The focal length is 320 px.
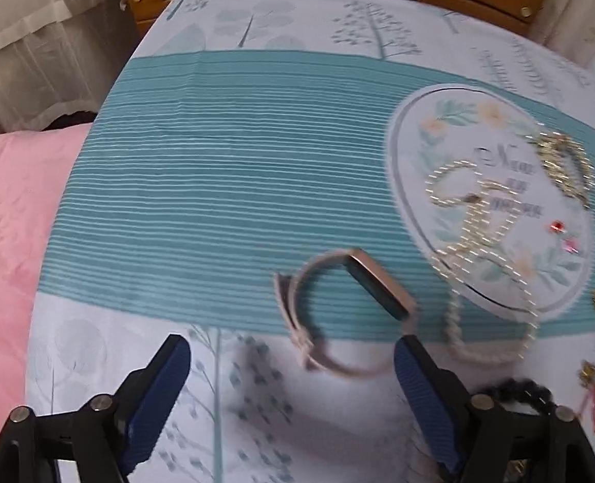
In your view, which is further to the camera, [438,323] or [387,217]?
[387,217]

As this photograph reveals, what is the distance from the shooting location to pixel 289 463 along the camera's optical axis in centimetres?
13.3

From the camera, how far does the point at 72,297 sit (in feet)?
0.53

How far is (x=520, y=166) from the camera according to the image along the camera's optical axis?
20.1cm

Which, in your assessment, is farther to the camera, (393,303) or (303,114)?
(303,114)

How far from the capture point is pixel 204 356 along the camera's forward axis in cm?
15.3

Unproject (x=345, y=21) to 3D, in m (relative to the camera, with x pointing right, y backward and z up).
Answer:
(0.049, -0.264, 0.226)

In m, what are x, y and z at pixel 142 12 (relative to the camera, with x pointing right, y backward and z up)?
(-0.466, -0.686, 0.701)

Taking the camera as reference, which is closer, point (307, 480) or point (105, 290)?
point (307, 480)

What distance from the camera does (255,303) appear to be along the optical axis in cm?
16.4

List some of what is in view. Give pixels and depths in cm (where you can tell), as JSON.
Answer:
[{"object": "teal striped band", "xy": [225, 173]}, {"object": "pink-strapped watch", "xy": [343, 309], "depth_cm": 16.3}]

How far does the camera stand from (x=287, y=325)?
159mm

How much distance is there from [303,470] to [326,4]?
410mm

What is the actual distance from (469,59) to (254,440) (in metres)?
0.37

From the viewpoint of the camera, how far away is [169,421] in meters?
0.14

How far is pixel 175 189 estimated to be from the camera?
0.19 meters

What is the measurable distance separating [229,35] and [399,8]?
20.1 cm

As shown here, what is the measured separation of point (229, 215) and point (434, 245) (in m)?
0.12
